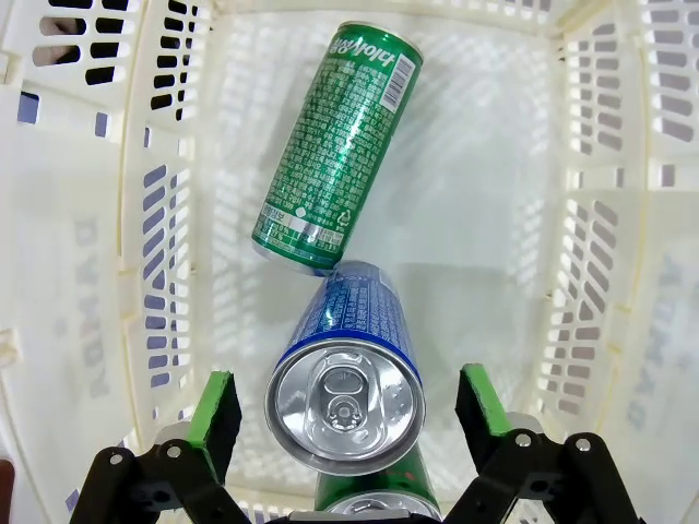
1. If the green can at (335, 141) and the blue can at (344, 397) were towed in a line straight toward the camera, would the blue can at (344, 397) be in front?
yes
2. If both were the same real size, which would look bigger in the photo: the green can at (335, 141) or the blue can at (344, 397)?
the blue can
